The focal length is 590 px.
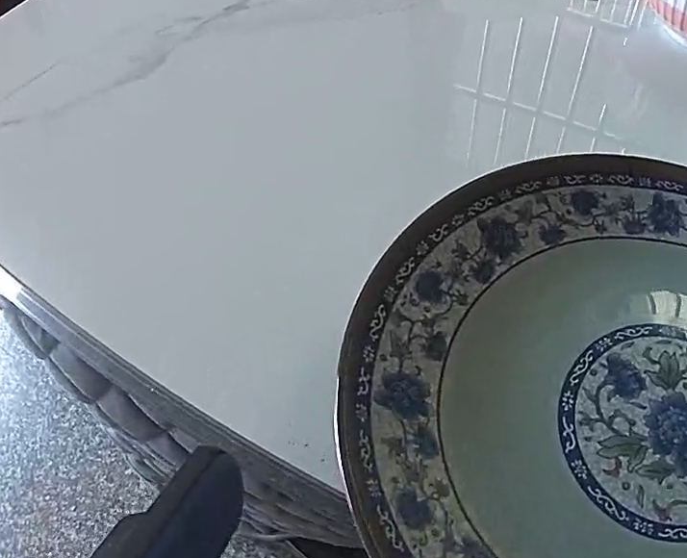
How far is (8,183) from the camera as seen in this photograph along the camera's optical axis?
0.809ft

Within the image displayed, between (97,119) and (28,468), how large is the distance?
33.59 inches

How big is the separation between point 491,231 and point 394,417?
0.072 meters

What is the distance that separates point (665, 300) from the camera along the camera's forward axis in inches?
7.01

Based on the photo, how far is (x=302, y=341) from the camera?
186 millimetres

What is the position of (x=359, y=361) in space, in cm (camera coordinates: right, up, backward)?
(0.4, -2.1, -15.4)

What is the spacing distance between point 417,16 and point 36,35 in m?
0.257

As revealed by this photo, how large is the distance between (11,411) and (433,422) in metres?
1.051

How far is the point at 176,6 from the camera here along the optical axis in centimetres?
34.1

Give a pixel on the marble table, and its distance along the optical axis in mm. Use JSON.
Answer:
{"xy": [252, 90], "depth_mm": 272}

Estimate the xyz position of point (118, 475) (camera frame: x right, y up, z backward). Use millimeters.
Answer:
(-378, -310, -877)

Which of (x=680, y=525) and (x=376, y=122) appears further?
(x=376, y=122)

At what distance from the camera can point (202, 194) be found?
9.05 inches

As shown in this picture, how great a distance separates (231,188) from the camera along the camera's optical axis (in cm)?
23.1

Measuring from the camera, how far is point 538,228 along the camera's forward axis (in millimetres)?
191

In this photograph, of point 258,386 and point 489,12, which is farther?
point 489,12

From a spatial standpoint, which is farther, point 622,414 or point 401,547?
point 622,414

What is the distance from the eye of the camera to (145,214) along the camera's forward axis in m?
0.226
